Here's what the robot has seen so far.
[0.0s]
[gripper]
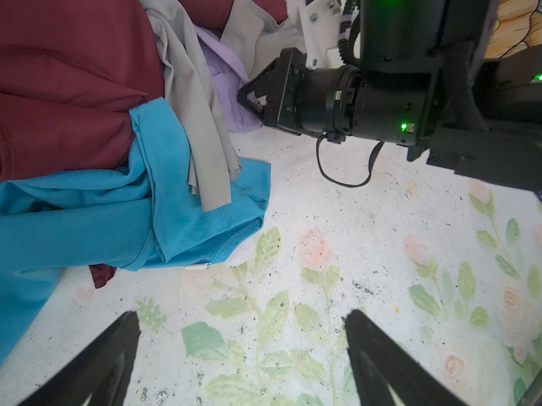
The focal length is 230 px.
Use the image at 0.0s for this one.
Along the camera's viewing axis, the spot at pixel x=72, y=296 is 20.1 cm out.
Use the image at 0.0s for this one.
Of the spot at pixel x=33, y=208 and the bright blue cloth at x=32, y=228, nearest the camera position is the bright blue cloth at x=32, y=228.
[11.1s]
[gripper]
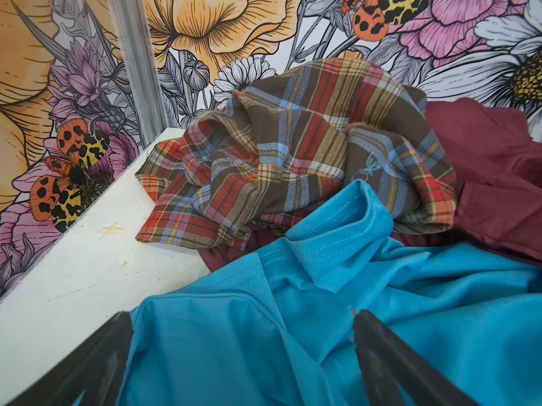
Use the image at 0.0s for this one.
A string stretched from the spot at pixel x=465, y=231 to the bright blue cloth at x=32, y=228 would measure 52.8 cm.
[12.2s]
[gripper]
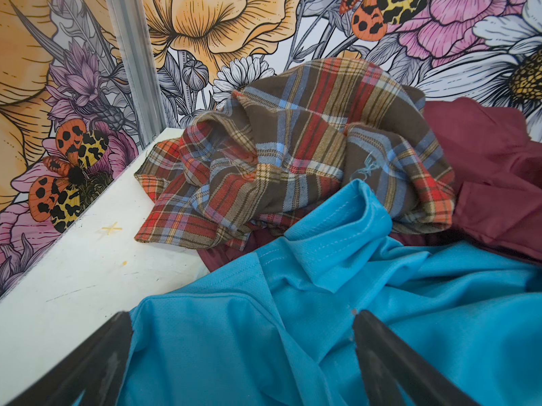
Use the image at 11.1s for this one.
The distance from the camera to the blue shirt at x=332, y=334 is 16.8 cm.
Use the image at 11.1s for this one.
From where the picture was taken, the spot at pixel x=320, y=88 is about 26.4 cm away.
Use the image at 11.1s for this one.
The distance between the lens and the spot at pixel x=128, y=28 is 33.8 cm.
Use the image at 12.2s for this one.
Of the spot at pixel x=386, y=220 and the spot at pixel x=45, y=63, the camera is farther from the spot at pixel x=45, y=63.
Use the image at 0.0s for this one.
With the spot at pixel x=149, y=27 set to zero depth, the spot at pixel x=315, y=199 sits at 11.0 cm.
